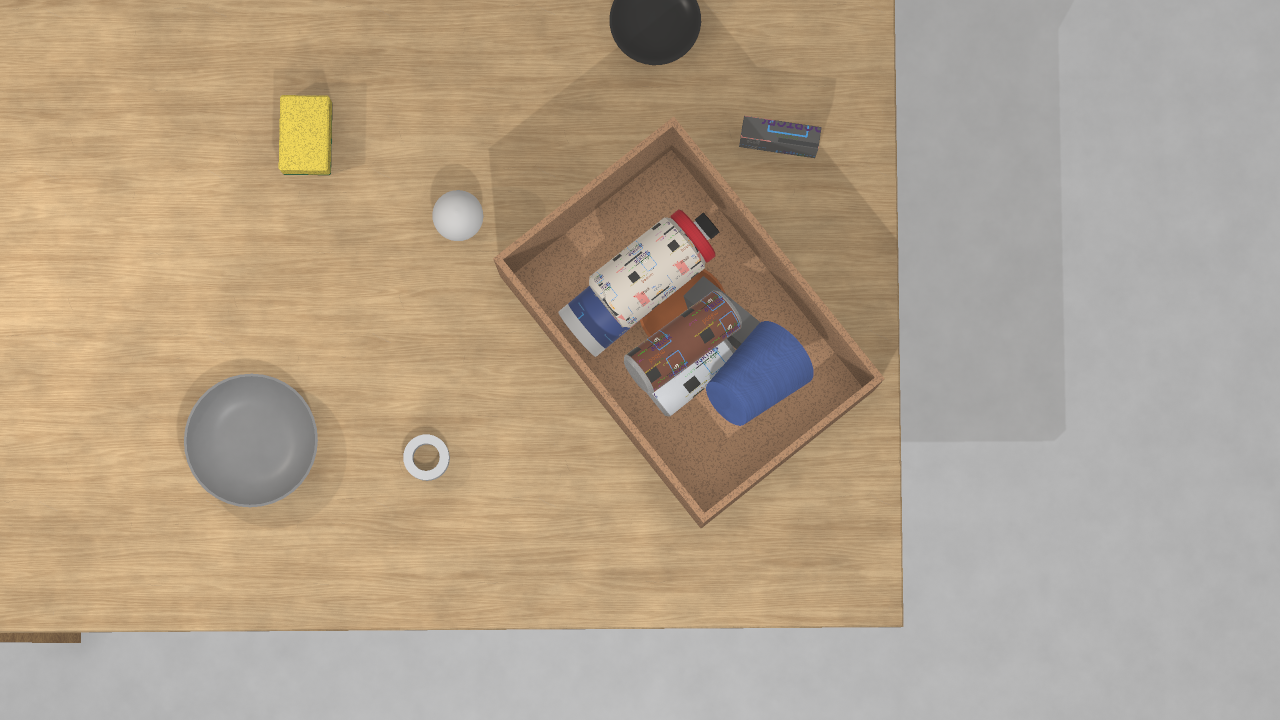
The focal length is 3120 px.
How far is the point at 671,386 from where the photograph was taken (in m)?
3.553

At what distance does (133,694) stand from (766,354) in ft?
4.404

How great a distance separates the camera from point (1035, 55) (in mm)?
4509

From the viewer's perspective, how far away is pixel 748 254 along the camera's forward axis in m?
3.681

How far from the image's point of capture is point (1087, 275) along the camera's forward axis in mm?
4479

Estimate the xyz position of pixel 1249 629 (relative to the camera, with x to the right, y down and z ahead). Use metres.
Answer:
(0.865, 0.383, 4.432)

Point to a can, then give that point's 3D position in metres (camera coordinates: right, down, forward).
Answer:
(682, 341), at (0.048, -0.021, 3.493)

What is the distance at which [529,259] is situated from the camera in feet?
12.027

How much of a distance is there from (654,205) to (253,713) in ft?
3.784

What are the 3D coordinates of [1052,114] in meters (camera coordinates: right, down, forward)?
(0.595, -0.354, 4.501)

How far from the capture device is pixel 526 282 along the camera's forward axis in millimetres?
3678

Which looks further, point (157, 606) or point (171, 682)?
point (171, 682)

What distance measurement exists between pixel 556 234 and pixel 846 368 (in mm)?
375

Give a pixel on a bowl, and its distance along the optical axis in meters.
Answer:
(655, 28), 3.705 meters

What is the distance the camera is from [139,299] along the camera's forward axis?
368.0cm

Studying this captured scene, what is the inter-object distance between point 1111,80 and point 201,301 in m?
1.492

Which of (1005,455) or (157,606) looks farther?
(1005,455)

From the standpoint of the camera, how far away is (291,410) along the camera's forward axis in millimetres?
3656
